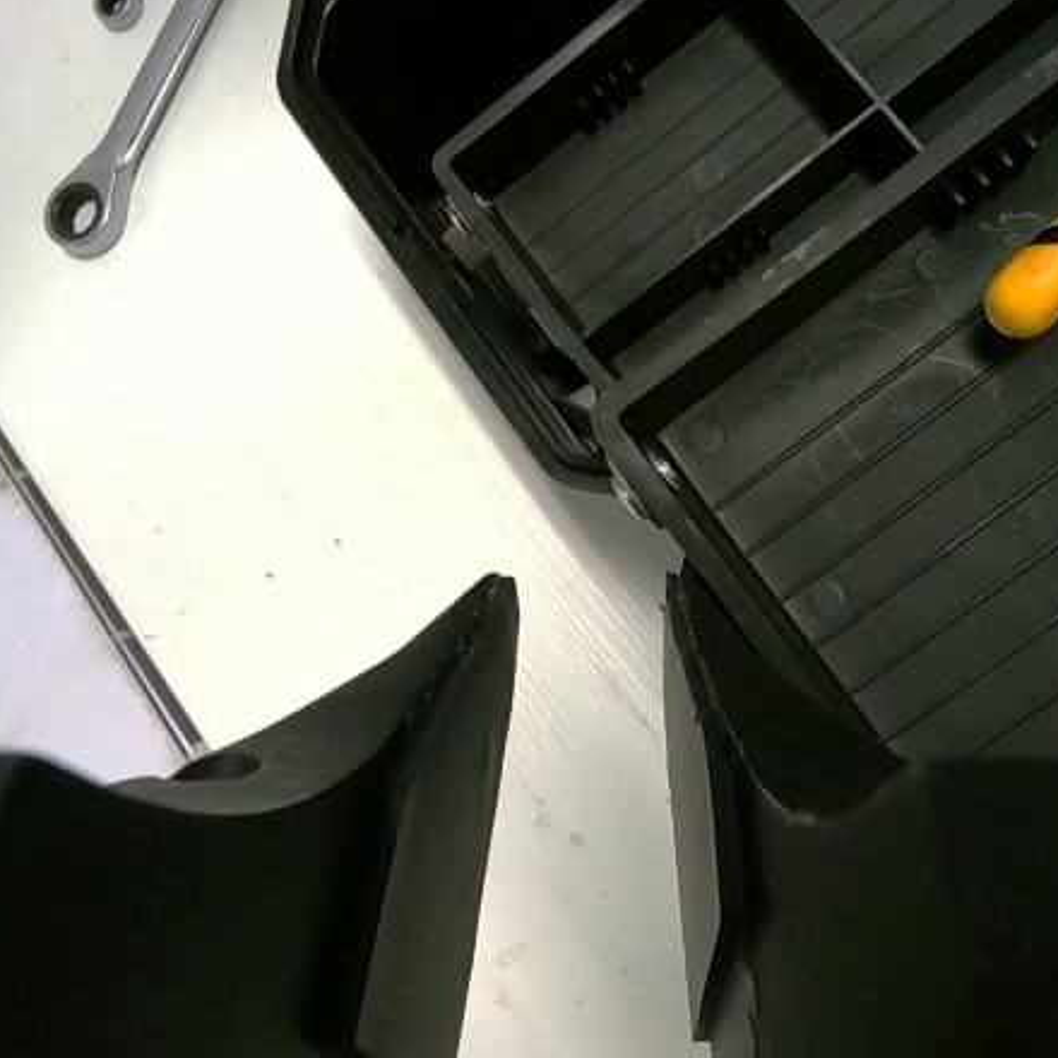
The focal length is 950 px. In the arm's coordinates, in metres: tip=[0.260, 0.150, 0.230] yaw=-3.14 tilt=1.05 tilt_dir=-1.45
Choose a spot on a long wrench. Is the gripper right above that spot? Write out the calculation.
Long wrench: at (90, 203)
Where the gripper would land: (727, 620)
Offset right in the image ≈ -0.303 m
Offset up in the image ≈ 0.195 m
Image right, in the arm's axes = (cos(yaw), sin(yaw)) = (cos(-3.14), sin(-3.14)) = (-1.000, -0.002)
Image up, in the arm's axes = (-sin(yaw), cos(yaw)) = (0.002, -1.000)
Move = offset right × image right + offset up × image up = -0.303 × (-1.000, -0.002) + 0.195 × (0.002, -1.000) = (0.303, -0.194) m
Target = tip + move = (0.260, 0.150) + (0.303, -0.194) = (0.563, -0.044) m
Length of the move = √(0.303² + (-0.194)²) = 0.360 m
Lined up (within 0.02 m)? 0.360 ≥ 0.02, so no
